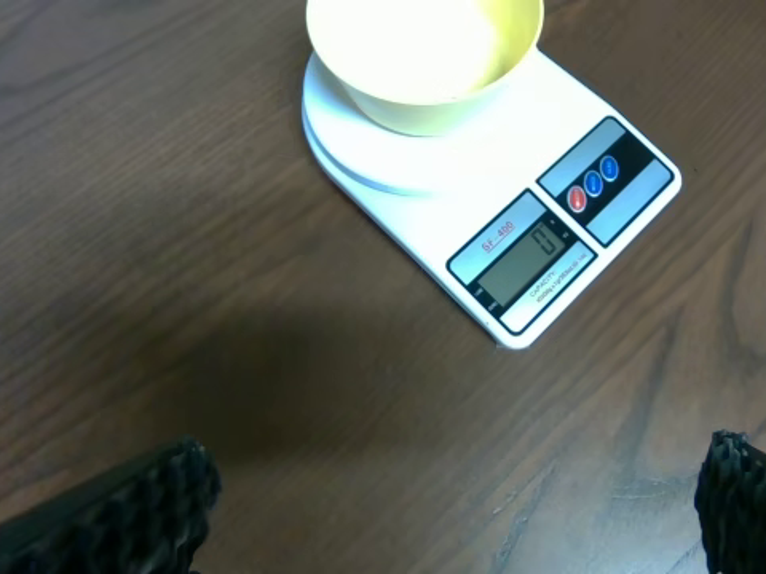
In the approach direction, what's the distance between the fingertips and the pale yellow bowl at column 423, row 56, in millimeters? Number only.
249

how far do I still have to push forward to be even with the white scale at column 562, row 224
(Unit: millimeters) Number only.
206

how much to move the arm left or right and up or down so it lines up with the pale yellow bowl at column 423, row 56
(Unit: millimeters)
21 left, then 61 up

Say whether the white scale at column 562, row 224 is left of the gripper. Yes or no?
No.

